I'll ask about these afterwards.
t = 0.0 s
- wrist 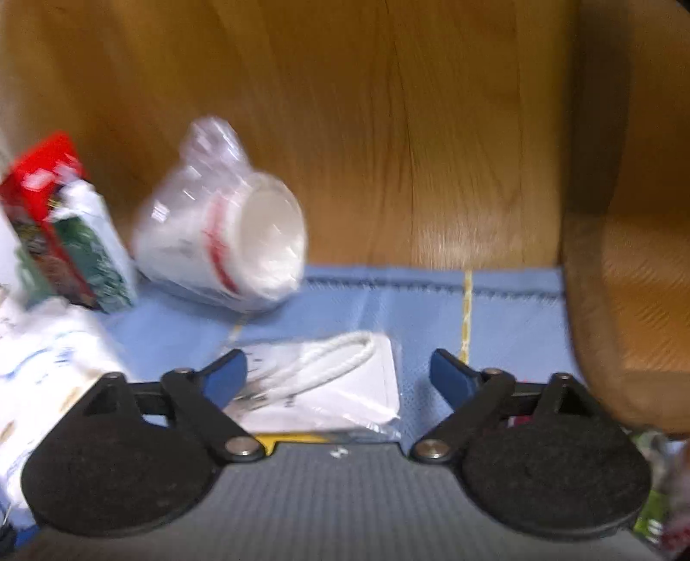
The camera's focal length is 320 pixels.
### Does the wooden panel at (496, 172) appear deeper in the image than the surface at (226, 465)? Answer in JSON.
{"value": true}

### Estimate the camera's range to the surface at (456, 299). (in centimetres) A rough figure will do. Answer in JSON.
{"value_cm": 20}

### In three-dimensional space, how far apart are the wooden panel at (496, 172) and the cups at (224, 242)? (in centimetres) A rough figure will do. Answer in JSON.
{"value_cm": 21}

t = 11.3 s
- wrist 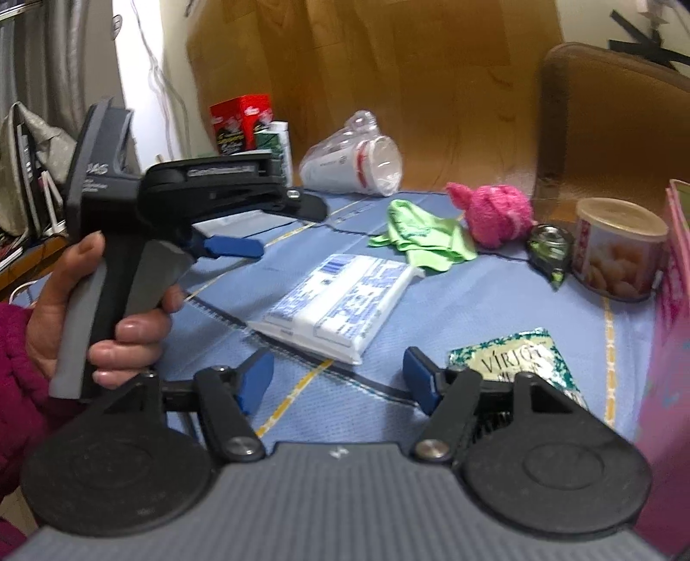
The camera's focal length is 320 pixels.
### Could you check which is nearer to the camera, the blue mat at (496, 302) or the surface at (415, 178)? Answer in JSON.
{"value": "blue mat at (496, 302)"}

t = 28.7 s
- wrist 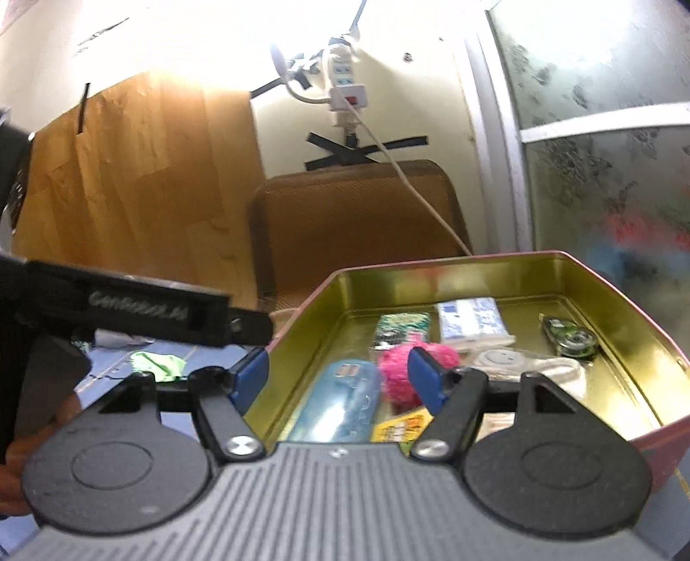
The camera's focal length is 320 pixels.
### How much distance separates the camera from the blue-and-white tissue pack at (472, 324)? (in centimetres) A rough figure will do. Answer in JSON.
{"value_cm": 32}

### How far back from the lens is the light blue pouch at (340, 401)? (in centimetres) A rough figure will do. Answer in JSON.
{"value_cm": 22}

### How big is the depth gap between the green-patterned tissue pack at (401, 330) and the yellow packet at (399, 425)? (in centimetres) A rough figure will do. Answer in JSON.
{"value_cm": 12}

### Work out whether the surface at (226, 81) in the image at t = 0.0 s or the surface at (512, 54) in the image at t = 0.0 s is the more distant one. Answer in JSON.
{"value": "surface at (226, 81) in the image at t = 0.0 s"}

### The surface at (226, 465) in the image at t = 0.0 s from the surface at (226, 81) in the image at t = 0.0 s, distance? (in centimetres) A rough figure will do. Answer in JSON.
{"value_cm": 27}

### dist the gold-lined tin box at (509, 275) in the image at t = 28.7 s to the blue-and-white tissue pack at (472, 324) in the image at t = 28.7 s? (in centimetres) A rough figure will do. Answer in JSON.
{"value_cm": 9}

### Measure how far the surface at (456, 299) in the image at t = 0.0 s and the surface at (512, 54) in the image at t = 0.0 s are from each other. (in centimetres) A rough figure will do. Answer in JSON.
{"value_cm": 18}

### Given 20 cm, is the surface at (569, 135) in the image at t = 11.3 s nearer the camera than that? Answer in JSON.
{"value": false}

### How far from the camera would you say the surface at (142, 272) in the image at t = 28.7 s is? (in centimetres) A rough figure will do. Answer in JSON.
{"value_cm": 58}

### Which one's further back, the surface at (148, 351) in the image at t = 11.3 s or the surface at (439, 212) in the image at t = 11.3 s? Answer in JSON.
{"value": "surface at (439, 212) in the image at t = 11.3 s"}

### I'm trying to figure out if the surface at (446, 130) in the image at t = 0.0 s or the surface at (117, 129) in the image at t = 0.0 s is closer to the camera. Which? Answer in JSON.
{"value": "surface at (446, 130) in the image at t = 0.0 s"}

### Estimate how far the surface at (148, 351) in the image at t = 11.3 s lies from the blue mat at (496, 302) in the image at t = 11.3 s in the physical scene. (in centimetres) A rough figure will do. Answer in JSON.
{"value_cm": 23}

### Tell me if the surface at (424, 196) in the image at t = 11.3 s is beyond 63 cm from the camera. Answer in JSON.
{"value": false}

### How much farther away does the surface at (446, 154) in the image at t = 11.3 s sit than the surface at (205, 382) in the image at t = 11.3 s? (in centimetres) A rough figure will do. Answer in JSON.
{"value_cm": 37}

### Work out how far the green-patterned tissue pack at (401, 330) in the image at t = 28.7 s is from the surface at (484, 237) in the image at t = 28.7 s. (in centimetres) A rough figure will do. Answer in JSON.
{"value_cm": 38}

